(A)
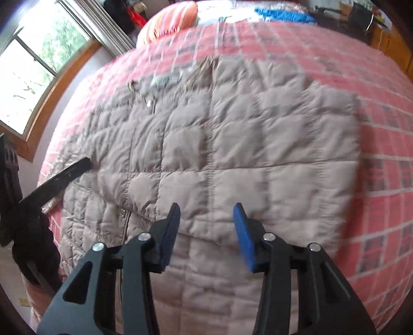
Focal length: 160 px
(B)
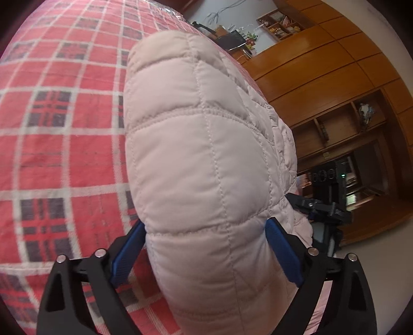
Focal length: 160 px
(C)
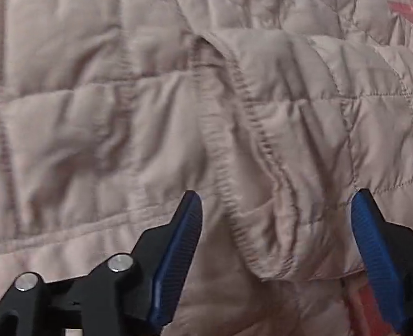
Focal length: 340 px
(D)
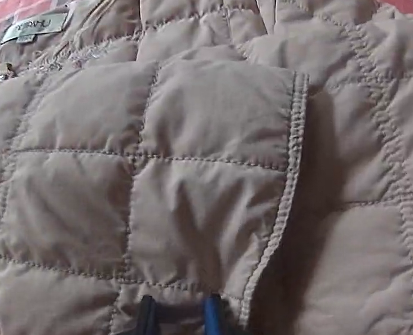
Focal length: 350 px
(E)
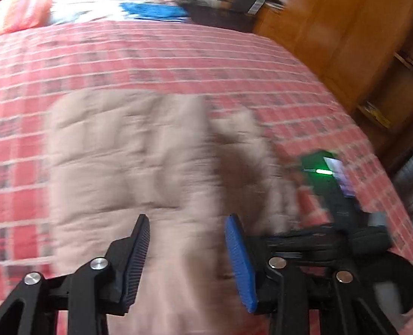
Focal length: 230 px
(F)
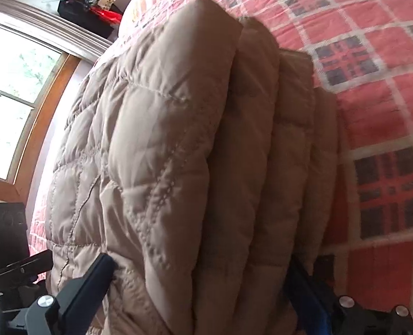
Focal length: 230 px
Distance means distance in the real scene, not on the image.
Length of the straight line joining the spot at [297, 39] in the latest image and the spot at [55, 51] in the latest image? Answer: 231.0 cm
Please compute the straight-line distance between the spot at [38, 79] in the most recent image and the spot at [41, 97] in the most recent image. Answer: 22.4 cm
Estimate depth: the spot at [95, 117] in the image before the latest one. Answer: 24.5 cm
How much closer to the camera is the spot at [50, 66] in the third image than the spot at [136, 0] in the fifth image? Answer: 146.4 cm
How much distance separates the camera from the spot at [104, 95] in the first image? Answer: 38.2 cm
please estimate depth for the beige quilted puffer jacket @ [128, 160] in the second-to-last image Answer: 22.7 cm
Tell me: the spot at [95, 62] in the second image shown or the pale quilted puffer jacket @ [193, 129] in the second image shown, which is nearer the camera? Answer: The pale quilted puffer jacket @ [193, 129] in the second image shown
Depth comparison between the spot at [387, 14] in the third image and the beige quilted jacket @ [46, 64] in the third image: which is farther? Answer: The spot at [387, 14] in the third image
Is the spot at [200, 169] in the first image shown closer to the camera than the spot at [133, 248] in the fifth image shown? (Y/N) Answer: N
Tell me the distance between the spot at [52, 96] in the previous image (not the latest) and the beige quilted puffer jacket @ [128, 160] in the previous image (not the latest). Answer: 25.4 cm
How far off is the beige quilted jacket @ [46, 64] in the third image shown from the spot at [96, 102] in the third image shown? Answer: 2.7 cm
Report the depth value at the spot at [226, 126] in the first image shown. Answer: 16.6 cm
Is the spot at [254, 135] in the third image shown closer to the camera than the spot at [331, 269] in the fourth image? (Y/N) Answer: N
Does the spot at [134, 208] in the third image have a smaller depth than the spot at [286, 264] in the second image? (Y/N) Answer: N
